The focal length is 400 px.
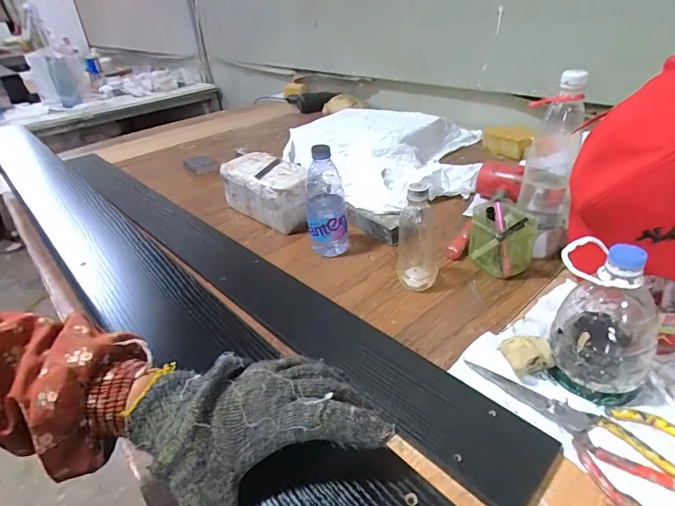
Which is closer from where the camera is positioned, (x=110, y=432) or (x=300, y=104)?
(x=110, y=432)

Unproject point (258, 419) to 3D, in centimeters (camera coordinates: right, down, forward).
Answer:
(-4.8, 10.1, 24.4)

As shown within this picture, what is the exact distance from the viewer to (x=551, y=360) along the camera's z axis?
468 mm

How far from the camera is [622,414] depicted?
1.415 ft

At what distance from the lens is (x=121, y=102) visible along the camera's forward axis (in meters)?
2.262

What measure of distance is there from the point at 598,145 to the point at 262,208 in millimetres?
587

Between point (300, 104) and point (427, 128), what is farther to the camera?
point (300, 104)

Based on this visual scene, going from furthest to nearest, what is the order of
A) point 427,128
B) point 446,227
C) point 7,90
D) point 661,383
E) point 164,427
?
point 7,90 → point 427,128 → point 446,227 → point 661,383 → point 164,427

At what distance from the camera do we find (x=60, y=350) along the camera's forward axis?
0.261m

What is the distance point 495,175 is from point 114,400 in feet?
2.747

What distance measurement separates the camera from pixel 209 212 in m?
0.979

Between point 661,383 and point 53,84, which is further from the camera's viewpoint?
point 53,84

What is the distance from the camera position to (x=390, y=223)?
0.778 meters

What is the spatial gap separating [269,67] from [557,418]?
2.201 m

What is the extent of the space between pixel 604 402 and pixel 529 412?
8.9 cm

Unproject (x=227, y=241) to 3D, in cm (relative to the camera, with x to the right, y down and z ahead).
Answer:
(-21.9, -2.3, 80.6)

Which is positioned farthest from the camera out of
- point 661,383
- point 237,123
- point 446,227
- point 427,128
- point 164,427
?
point 237,123

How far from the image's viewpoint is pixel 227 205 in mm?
952

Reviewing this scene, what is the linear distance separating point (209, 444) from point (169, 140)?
153.1 cm

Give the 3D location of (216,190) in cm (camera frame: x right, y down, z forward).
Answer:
(-31.7, -16.3, 105.5)

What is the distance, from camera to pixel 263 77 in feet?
8.047

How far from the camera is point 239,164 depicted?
0.902 metres

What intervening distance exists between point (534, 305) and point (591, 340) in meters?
0.169
